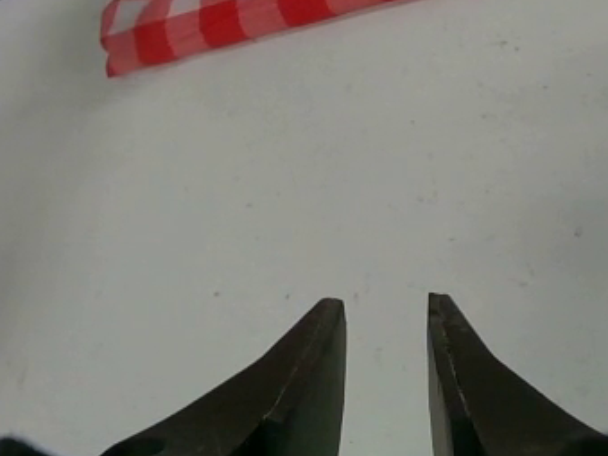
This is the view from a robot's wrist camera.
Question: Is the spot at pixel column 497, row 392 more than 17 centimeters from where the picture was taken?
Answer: nope

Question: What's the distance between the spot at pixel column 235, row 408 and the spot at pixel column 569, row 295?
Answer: 19.0 centimeters

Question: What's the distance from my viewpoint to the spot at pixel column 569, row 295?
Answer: 24.8 centimeters

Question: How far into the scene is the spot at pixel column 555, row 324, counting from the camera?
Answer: 24.9 centimeters

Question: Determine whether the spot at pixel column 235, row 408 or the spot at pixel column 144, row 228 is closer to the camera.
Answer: the spot at pixel column 235, row 408

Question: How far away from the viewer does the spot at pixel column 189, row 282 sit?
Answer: 39.9 centimeters

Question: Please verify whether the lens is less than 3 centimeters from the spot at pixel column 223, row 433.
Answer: nope

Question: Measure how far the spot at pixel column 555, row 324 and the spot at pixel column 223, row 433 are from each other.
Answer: 19.6 centimeters

